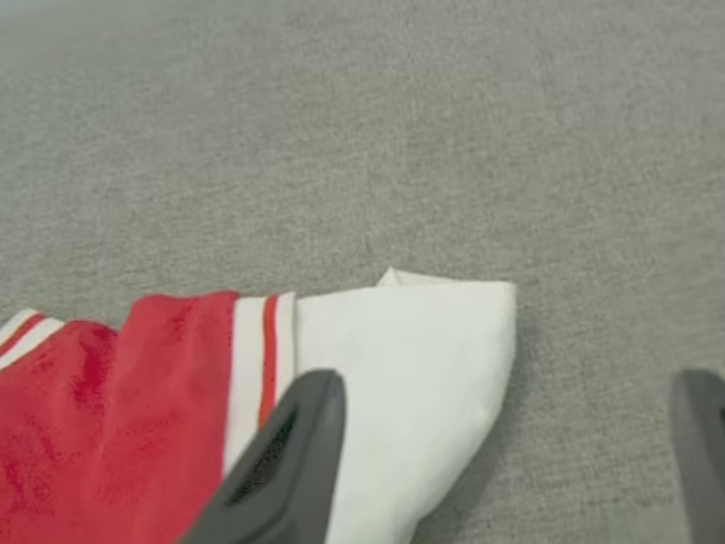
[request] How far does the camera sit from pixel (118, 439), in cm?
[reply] 22.0 cm
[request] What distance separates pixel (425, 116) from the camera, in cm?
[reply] 28.6 cm
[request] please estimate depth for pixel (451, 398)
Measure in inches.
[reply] 7.8 in
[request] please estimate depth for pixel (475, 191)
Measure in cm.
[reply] 25.6 cm
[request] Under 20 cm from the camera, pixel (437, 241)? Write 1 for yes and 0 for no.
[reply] 0
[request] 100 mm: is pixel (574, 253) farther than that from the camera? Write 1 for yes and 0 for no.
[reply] 1
